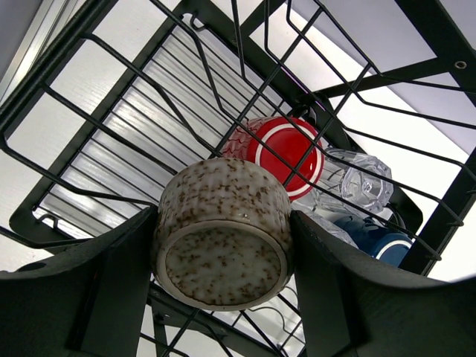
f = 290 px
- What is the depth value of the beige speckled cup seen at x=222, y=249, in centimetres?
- about 12.2 centimetres
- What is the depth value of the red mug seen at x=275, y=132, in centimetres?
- about 27.1 centimetres
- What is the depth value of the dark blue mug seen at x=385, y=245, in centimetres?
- about 33.0 centimetres
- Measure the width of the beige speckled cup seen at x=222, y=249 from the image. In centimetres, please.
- about 5.5 centimetres
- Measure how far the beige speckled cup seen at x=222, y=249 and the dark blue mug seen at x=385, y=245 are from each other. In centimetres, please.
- about 27.6 centimetres
